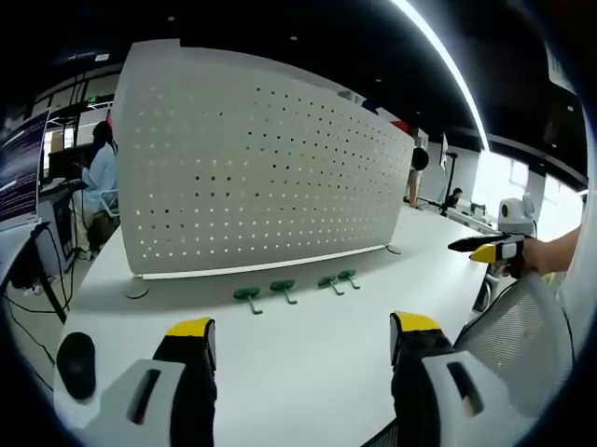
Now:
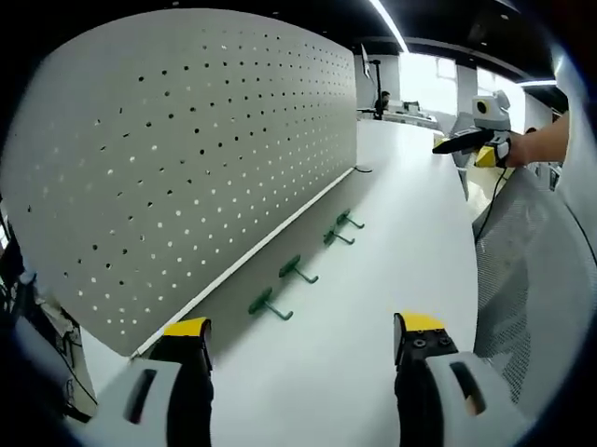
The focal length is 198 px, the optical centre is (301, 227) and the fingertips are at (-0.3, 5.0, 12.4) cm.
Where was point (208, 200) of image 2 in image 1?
[250, 213]
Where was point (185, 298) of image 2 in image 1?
[199, 265]
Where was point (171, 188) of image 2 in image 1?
[229, 192]
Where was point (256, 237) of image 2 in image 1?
[271, 257]
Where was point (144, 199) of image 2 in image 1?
[210, 189]
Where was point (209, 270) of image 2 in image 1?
[226, 258]
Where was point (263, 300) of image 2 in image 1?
[248, 294]
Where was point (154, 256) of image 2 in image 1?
[197, 225]
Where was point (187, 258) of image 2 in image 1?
[216, 240]
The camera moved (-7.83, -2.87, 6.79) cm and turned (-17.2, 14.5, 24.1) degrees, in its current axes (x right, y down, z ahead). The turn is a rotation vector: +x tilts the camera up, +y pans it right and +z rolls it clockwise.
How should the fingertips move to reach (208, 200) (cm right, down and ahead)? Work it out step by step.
Match in image 1: (250, 213)
Lens distortion: too large to triangulate
Depth by eye ≈ 21.9 cm
Right of the camera ≈ -11.2 cm
Down from the camera ≈ -3.2 cm
Offset = (right, down, depth) - fingertips = (-11.2, -3.2, 21.9) - (-0.3, 5.0, 12.4) = (-10.9, -8.2, 9.5) cm
If I closed now, would that point be between the fingertips? no
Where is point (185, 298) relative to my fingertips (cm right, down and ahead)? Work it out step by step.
Match in image 1: (199, 265)
Lens distortion: too large to triangulate
Depth by eye ≈ 22.1 cm
Right of the camera ≈ -15.7 cm
Down from the camera ≈ 9.6 cm
Offset = (right, down, depth) - fingertips = (-15.7, 9.6, 22.1) - (-0.3, 5.0, 12.4) = (-15.4, 4.6, 9.7) cm
If I closed now, would that point be between the fingertips? no
